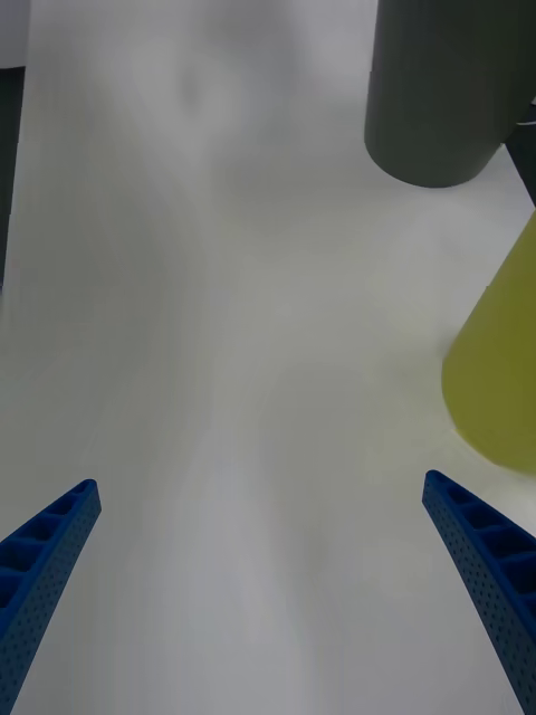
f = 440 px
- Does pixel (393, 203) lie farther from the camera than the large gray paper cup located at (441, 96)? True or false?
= True.
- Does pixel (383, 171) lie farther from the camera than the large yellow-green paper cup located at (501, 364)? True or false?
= True.
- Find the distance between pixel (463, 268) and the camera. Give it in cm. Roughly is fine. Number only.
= 47
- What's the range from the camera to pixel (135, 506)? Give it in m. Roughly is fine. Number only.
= 0.37
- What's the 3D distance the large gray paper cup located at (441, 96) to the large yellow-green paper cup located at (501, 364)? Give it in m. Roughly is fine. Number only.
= 0.27
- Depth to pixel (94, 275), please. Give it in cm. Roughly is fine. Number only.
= 47
